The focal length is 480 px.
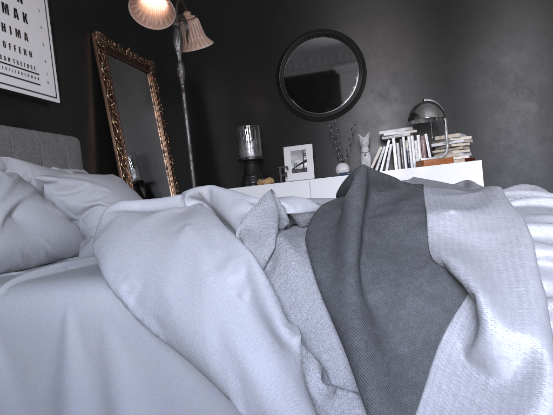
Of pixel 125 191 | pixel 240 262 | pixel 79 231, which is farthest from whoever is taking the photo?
pixel 125 191

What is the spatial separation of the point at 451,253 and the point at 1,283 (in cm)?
129

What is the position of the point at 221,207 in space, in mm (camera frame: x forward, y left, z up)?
(1475, 169, 29)

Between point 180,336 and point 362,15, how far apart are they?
176 inches

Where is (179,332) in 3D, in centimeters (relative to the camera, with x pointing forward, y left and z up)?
(113, 23, -27)

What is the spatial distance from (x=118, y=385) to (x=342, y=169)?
3571 mm

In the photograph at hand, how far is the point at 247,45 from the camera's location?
5.06 m

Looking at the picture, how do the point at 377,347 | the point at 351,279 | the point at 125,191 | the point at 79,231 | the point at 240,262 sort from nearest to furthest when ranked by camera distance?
the point at 377,347, the point at 351,279, the point at 240,262, the point at 79,231, the point at 125,191

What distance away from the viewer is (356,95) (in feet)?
15.7

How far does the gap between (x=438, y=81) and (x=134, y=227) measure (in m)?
4.06

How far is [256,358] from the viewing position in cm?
101

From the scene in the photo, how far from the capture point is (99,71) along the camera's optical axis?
3.73 metres

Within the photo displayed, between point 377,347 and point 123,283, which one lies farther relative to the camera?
point 123,283

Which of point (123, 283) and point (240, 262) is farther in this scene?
point (123, 283)

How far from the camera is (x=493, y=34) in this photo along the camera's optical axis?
4551mm

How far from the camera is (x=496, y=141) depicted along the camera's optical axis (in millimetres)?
4605

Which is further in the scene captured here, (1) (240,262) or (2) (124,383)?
(2) (124,383)

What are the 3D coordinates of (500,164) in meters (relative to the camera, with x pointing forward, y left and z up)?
(4.61, -2.15, 0.51)

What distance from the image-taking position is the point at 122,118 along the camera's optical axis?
391 centimetres

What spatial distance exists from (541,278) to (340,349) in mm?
426

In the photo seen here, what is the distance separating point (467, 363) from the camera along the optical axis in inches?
34.8

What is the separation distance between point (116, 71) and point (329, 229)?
11.0ft

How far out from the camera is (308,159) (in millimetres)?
4934
